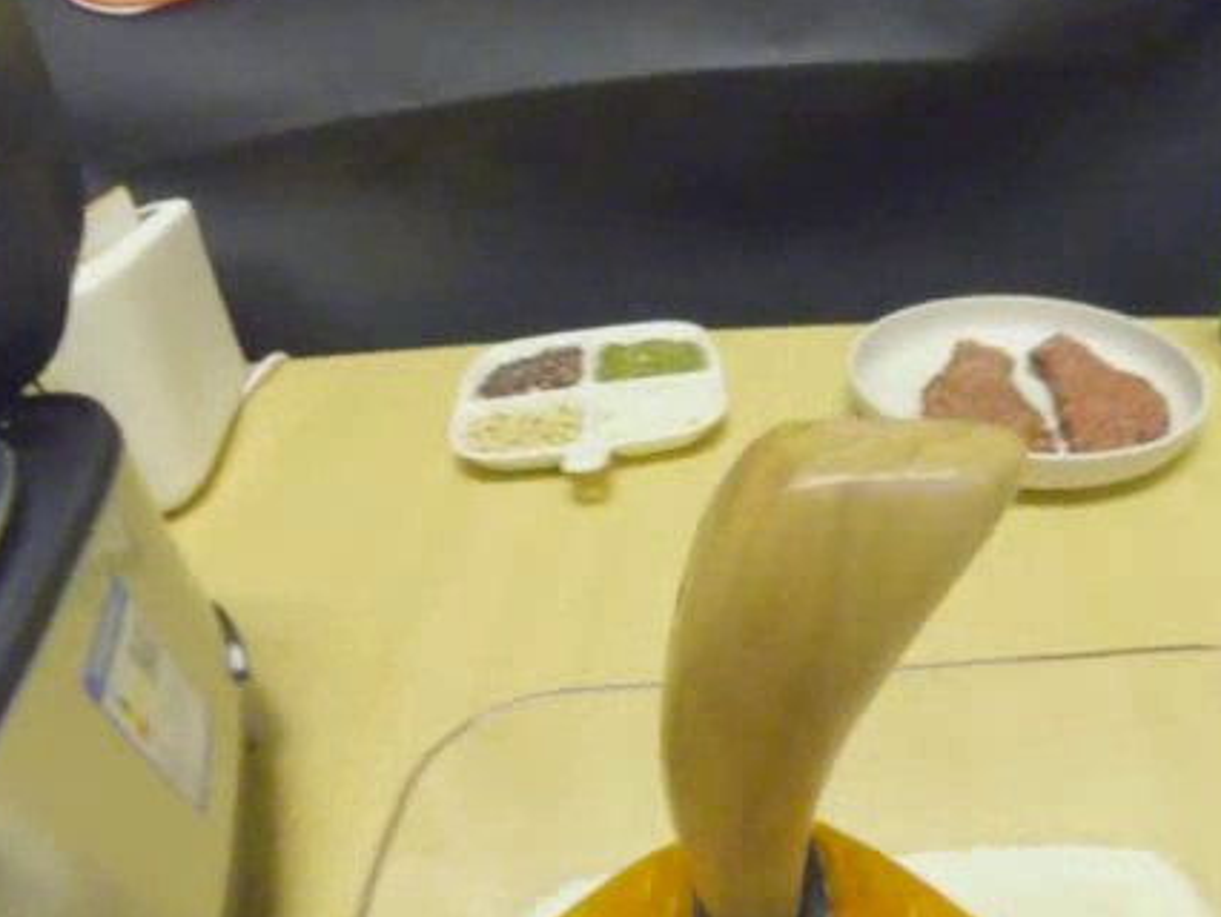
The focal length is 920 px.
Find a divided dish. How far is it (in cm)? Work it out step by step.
Pixel: (591, 396)
Endpoints: (448, 422), (726, 384)
Span in pixels = sqrt((726 - 448)^2 + (422 - 384)^2) = 281 px
Actual span: about 16.9 cm
Distance = focal length * actual span / span in pixels = 920 * 16.9 / 281 = 55.3 cm
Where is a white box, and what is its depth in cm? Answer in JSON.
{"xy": [147, 333], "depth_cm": 41.7}
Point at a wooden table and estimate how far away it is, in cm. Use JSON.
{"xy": [399, 577], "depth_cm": 41.8}
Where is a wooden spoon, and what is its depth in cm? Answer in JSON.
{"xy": [815, 637], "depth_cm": 8.8}
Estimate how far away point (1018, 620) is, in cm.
36.8
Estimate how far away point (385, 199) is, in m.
0.68
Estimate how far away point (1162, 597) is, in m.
0.37
